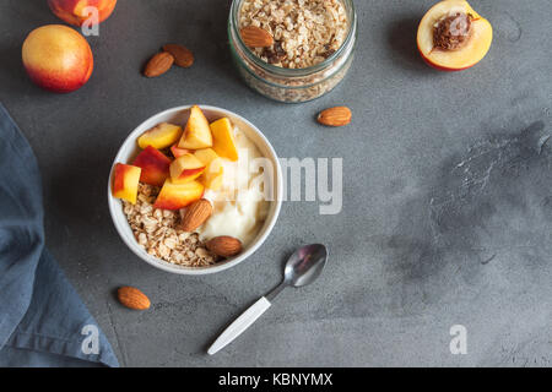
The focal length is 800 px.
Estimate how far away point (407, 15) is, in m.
0.64
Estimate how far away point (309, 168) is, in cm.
63.0
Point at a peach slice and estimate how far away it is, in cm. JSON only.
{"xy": [178, 195], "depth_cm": 56.2}
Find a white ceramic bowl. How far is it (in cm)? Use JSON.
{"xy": [182, 119], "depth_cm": 58.9}
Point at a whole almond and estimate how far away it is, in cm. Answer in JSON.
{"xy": [335, 116], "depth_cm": 62.7}
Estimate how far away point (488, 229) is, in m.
0.64
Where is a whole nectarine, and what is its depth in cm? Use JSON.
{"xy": [58, 58], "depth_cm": 59.0}
